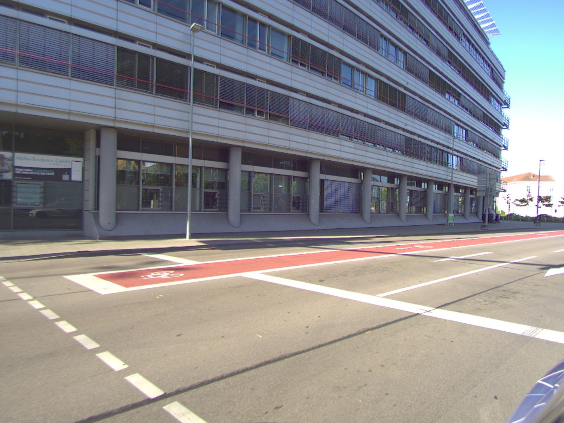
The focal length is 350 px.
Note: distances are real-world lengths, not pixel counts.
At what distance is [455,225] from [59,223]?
1282 inches

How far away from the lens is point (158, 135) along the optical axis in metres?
15.3

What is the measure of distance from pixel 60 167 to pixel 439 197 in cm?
3473

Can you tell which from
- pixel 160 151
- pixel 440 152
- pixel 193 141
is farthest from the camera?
pixel 440 152

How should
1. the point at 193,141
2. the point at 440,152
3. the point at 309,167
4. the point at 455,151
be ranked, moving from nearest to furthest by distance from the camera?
the point at 193,141 → the point at 309,167 → the point at 440,152 → the point at 455,151

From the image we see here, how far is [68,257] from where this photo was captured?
993cm

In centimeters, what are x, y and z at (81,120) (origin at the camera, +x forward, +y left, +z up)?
(1261, 742, 324)

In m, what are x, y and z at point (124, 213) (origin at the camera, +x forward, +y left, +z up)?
(14.47, 6.62, -0.06)

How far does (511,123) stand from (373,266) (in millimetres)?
59867

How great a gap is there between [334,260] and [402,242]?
315 inches

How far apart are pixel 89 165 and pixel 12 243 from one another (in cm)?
396

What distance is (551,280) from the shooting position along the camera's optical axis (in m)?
8.17

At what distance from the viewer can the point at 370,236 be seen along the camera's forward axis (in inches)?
809

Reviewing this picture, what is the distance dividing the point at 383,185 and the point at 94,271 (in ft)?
79.5

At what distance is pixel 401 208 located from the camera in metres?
30.1

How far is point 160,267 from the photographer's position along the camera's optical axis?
8.57 metres

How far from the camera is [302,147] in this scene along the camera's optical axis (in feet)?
64.6

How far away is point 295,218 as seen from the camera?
20.7 metres

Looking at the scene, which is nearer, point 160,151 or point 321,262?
point 321,262

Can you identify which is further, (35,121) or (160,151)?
(160,151)

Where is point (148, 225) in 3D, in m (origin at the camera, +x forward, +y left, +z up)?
(14.69, 5.67, -0.59)

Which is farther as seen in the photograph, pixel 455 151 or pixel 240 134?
pixel 455 151

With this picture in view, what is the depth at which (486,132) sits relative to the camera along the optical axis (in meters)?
45.7
